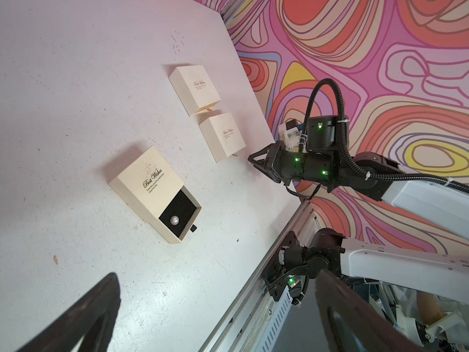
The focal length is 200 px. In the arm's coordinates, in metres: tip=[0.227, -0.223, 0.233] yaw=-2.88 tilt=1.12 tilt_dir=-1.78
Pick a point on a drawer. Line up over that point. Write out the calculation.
Drawer: pixel (183, 206)
Spot straight below the gripper: (91, 281)
Offset right in the image ≈ 0.108 m
Offset up in the image ≈ 0.106 m
Image right, in the arm's axes = (cos(yaw), sin(yaw)) = (cos(-2.88), sin(-2.88)) = (-0.966, -0.259)
Image up, in the arm's axes = (-sin(yaw), cos(yaw)) = (0.259, -0.966)
Move = offset right × image right + offset up × image up = 0.108 × (-0.966, -0.259) + 0.106 × (0.259, -0.966) = (-0.077, -0.130) m
Target = tip + move = (0.227, -0.223) + (-0.077, -0.130) = (0.150, -0.353) m
Length of the move = √((-0.077)² + (-0.130)²) = 0.151 m
Lined up before the move (within 0.02 m)? 0.151 ≥ 0.02, so no
